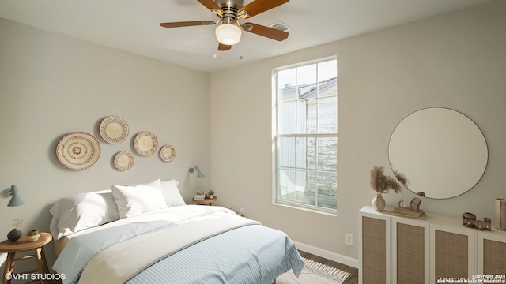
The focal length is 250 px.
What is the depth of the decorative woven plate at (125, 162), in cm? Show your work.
Endpoints: (112, 160), (134, 160)
Physical size ≈ 28.5 cm
Apparent size = 134 − 112 = 22 px
Distance from the camera = focal length × physical size / apparent size = 250 × 28.5 / 22 = 323.9 cm
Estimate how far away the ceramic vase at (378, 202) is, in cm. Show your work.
Endpoints: (378, 193), (378, 211)
Physical size ≈ 17.9 cm
Apparent size = 211 − 193 = 18 px
Distance from the camera = focal length × physical size / apparent size = 250 × 17.9 / 18 = 248.6 cm
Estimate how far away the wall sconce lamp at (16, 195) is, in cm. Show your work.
Endpoints: (14, 184), (14, 206)
Physical size ≈ 20.2 cm
Apparent size = 206 − 184 = 22 px
Distance from the camera = focal length × physical size / apparent size = 250 × 20.2 / 22 = 229.5 cm
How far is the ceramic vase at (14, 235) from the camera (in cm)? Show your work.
Endpoints: (6, 235), (22, 235)
Physical size ≈ 13.4 cm
Apparent size = 22 − 6 = 16 px
Distance from the camera = focal length × physical size / apparent size = 250 × 13.4 / 16 = 209.4 cm
